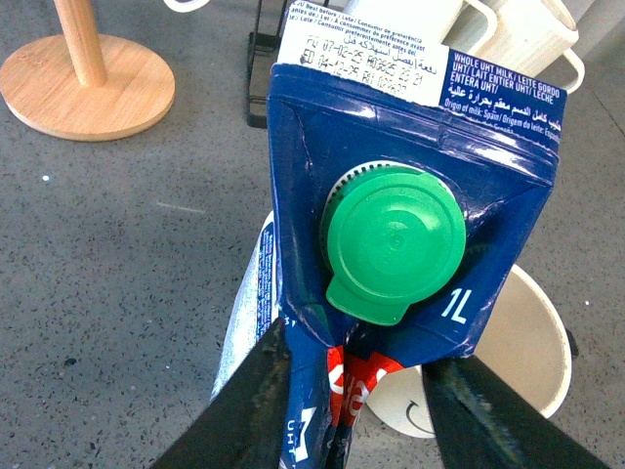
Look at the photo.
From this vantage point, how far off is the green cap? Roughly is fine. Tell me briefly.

The green cap lies at roughly 0.08 m from the camera.

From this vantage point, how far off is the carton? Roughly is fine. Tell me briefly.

The carton lies at roughly 0.08 m from the camera.

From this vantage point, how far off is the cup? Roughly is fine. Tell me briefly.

The cup lies at roughly 0.22 m from the camera.

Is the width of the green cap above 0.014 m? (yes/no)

Yes

